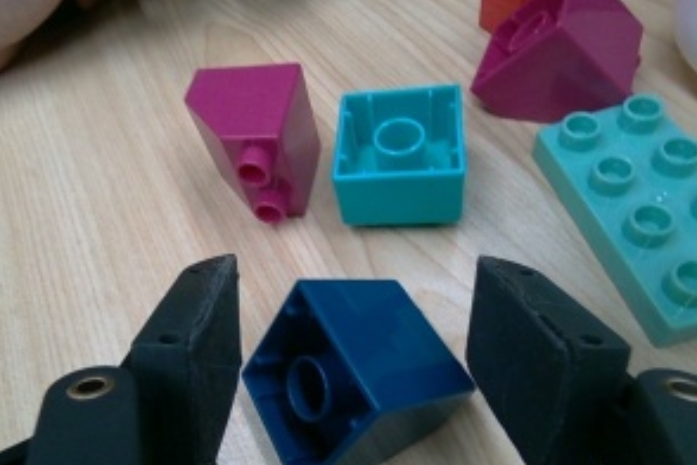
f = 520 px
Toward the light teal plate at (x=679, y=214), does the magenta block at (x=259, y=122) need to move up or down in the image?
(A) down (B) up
A
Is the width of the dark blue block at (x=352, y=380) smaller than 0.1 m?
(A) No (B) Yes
B
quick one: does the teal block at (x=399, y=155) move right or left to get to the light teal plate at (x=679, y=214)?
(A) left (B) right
B
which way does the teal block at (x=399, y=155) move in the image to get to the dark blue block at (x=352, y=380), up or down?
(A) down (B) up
A
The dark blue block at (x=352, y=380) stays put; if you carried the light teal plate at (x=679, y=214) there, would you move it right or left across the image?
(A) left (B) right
A
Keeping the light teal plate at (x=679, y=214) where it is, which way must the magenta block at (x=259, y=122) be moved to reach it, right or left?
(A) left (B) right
B
